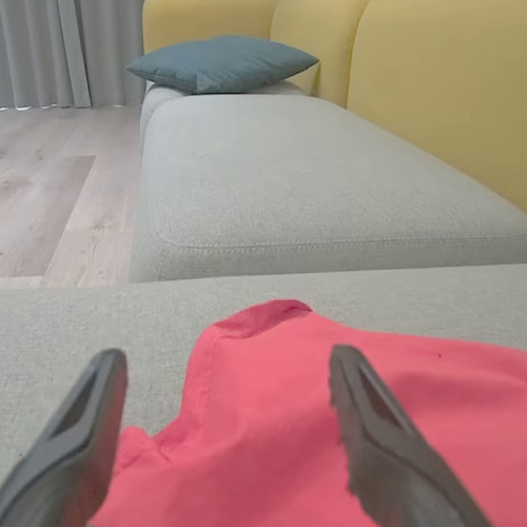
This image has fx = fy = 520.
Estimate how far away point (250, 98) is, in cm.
146.0
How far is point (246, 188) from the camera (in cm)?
73.0
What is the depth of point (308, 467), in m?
0.229
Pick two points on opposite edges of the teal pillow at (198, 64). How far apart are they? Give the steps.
Real size: about 63.8 cm
Edges: (130, 64), (313, 64)
Apparent size = 313 - 130 = 183 px
